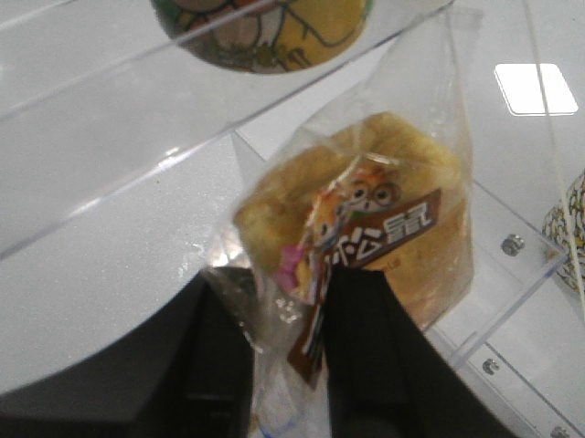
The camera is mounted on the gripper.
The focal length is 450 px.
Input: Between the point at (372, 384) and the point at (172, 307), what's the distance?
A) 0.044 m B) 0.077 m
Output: A) 0.044 m
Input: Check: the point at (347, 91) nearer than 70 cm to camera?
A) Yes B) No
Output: A) Yes
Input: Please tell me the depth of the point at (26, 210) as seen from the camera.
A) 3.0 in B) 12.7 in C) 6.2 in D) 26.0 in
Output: B) 12.7 in
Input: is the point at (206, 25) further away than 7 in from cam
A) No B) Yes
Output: A) No
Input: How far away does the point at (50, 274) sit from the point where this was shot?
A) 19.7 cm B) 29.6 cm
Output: B) 29.6 cm
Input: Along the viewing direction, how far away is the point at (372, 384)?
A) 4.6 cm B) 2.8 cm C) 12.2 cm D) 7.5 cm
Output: D) 7.5 cm
